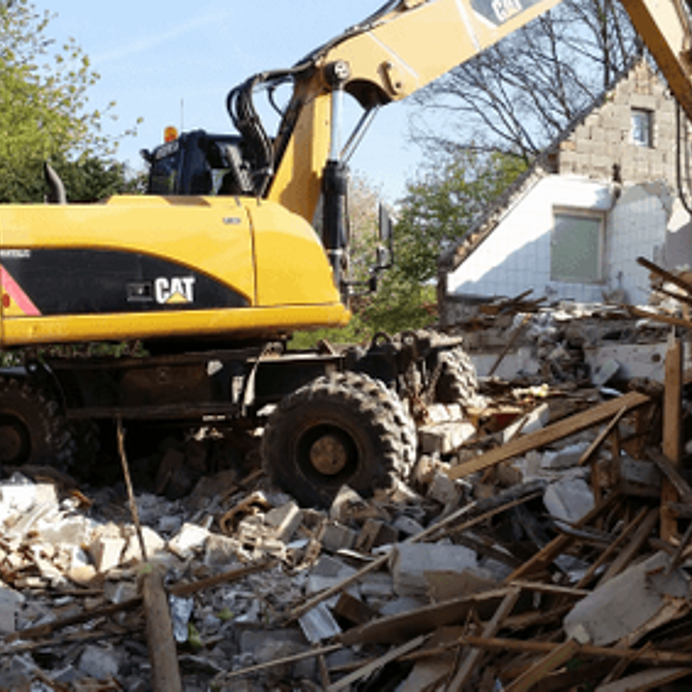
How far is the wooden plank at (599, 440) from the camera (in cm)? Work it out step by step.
Endpoints: (622, 409), (579, 466)
Actual size: about 34.3 cm
Size in pixels = sqrt((622 - 579)^2 + (466 - 409)^2) = 71 px
Focal length: about 1040 px
Depth = focal length * actual size / size in pixels = 1040 * 34.3 / 71 = 502.4 cm
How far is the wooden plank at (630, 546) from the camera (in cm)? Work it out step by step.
Endpoints: (657, 508), (602, 585)
Actual size: about 39.4 cm
Size in pixels = sqrt((657 - 602)^2 + (585 - 508)^2) = 95 px
Depth = focal length * actual size / size in pixels = 1040 * 39.4 / 95 = 431.3 cm
